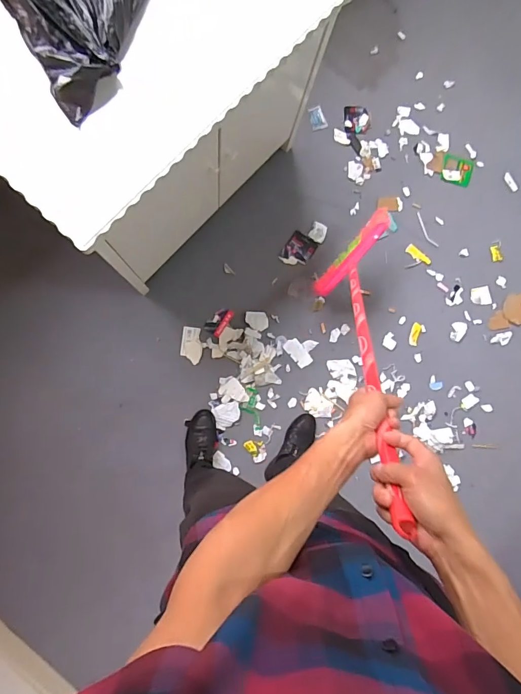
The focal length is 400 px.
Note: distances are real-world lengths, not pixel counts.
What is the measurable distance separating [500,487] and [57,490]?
155.9 centimetres

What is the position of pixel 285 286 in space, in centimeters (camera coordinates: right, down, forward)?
(9.0, -21.6, 144.0)

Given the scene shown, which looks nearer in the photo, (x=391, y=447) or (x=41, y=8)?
(x=391, y=447)

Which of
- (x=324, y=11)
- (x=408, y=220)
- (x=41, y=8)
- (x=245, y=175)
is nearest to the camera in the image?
(x=41, y=8)

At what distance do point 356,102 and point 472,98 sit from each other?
1.530 ft

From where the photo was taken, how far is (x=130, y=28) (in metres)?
0.763

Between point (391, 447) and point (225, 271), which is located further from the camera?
point (225, 271)

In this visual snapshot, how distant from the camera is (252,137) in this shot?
1295mm

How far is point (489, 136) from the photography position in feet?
5.043

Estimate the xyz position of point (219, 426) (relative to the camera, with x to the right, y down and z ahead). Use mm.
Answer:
(-142, 272, 1375)

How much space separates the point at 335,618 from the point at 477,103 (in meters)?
1.836

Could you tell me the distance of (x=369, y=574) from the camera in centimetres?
37.1

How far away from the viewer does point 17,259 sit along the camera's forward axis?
4.414 ft

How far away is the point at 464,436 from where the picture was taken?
4.740ft

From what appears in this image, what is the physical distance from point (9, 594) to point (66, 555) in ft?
0.634

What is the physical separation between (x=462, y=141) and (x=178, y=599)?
177.7 centimetres

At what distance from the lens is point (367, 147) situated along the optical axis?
1.486m

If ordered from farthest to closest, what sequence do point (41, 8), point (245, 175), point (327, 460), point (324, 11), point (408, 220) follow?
point (408, 220), point (245, 175), point (324, 11), point (41, 8), point (327, 460)

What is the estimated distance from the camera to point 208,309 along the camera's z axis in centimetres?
138.6

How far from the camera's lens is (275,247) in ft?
4.685

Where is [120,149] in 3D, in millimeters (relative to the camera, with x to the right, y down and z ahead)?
(-278, -393, 798)

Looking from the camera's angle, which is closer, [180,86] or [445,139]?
[180,86]

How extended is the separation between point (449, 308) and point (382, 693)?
143.3 centimetres
